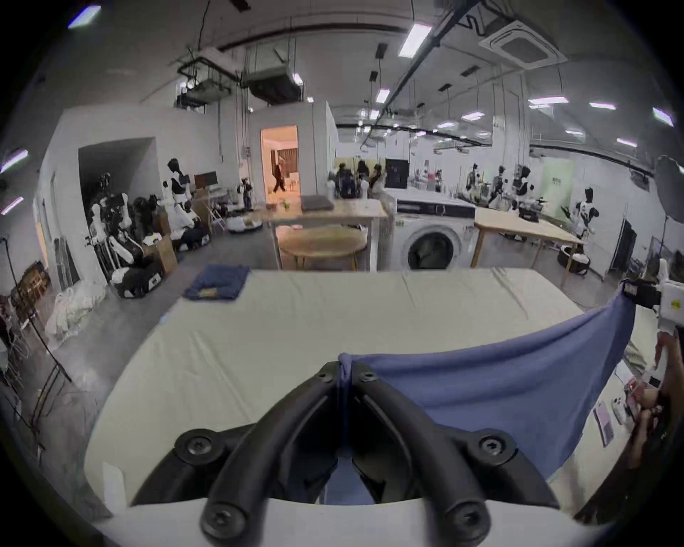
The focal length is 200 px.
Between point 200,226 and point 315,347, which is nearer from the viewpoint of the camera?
point 315,347

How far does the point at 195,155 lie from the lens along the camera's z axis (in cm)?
364.7

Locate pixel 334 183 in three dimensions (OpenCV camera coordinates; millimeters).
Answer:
(-99, -1166, 2446)

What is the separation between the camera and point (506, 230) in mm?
1138

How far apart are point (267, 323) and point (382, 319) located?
0.37m

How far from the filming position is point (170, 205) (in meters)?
2.37

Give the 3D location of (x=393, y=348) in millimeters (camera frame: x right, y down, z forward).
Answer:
(145, 211, 539)

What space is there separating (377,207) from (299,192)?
512.5 cm

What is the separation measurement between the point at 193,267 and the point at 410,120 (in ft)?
27.73

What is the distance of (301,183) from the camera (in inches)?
220.08

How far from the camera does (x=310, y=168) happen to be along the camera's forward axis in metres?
5.38

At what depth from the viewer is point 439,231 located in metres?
1.23

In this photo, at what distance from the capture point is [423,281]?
2.808ft

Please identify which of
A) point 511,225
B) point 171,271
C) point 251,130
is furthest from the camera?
point 251,130

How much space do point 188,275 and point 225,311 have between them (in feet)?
6.74

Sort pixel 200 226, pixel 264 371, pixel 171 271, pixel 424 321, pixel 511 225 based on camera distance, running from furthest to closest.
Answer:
pixel 200 226 → pixel 171 271 → pixel 511 225 → pixel 424 321 → pixel 264 371

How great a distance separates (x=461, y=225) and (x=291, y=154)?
19.323 feet

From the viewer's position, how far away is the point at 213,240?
3.13 metres

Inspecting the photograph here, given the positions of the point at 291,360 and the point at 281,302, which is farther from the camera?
the point at 281,302

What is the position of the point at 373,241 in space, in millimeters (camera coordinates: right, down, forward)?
(262, -268, 1664)

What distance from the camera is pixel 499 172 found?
12.225 ft

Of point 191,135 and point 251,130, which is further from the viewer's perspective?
point 251,130

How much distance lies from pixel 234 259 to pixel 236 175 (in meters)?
3.72
